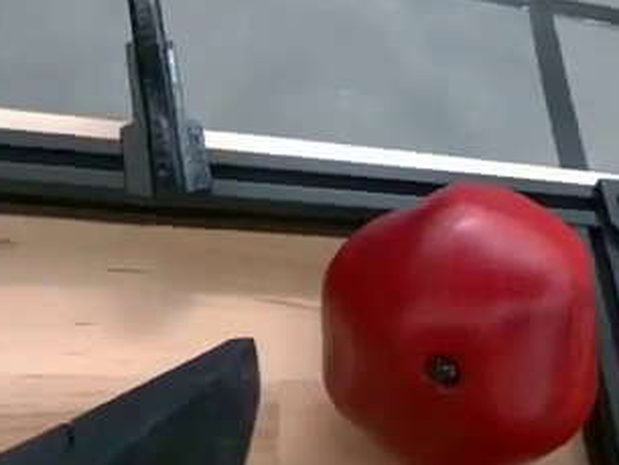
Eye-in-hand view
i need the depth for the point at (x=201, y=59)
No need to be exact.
1.48m
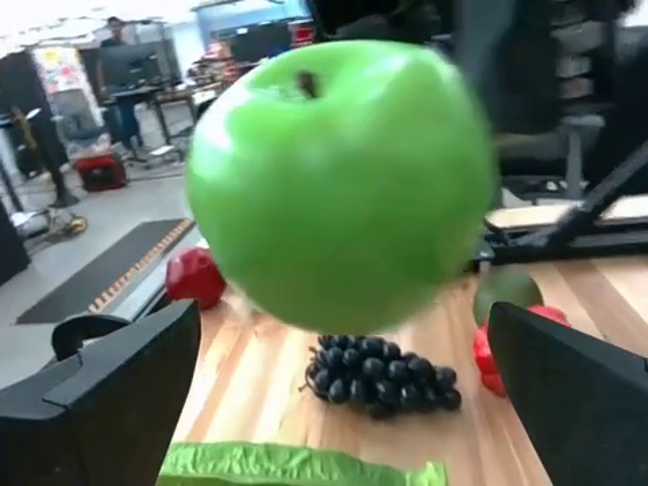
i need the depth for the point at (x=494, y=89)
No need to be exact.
0.19m
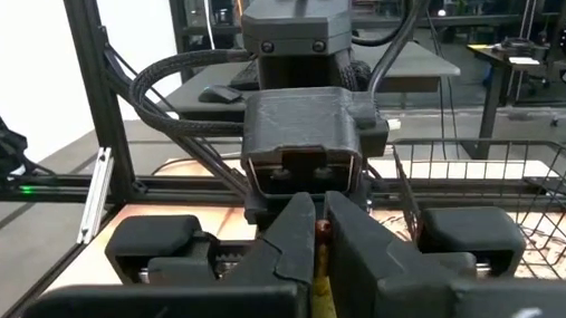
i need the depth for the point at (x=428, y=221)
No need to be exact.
0.18m
